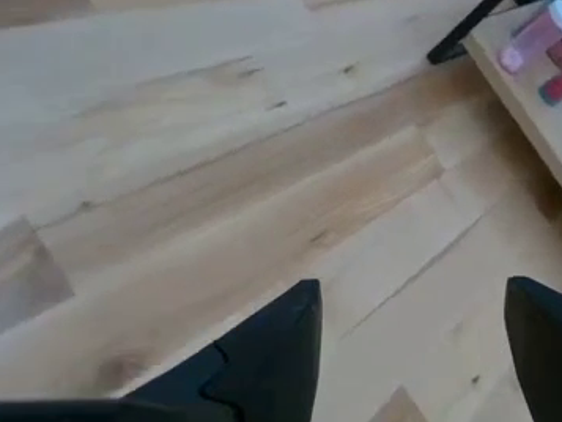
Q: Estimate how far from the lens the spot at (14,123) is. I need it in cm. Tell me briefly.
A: The camera sees the spot at (14,123) at a depth of 25.3 centimetres.
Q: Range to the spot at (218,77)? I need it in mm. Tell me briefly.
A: The camera sees the spot at (218,77) at a depth of 316 millimetres.
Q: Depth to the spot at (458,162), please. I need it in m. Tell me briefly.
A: The spot at (458,162) lies at roughly 0.388 metres from the camera.
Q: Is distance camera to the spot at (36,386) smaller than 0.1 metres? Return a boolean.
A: False
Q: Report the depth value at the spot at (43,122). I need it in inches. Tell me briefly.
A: The depth of the spot at (43,122) is 10.2 inches.
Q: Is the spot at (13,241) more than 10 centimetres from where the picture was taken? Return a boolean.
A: True
